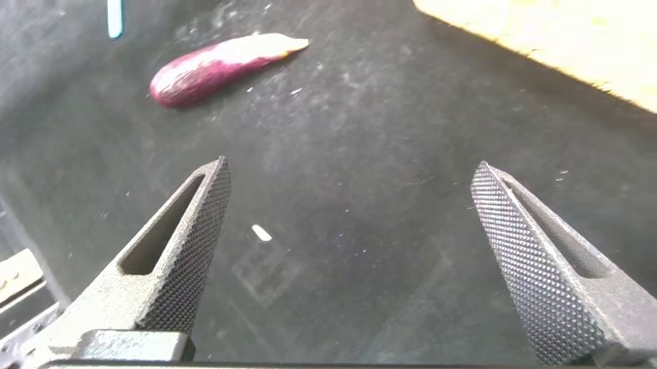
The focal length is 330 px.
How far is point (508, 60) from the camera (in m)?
0.29
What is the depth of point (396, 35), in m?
0.33
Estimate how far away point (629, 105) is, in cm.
25.8
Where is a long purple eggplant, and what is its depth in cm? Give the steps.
Position in the image: (188, 80)
Opposite edges: (153, 97), (280, 33)
Apparent size = sqrt((280 - 153)**2 + (97 - 33)**2) = 142 px
Physical size ~ 15.1 cm
Depth = focal length * physical size / apparent size = 330 * 15.1 / 142 = 35.1 cm
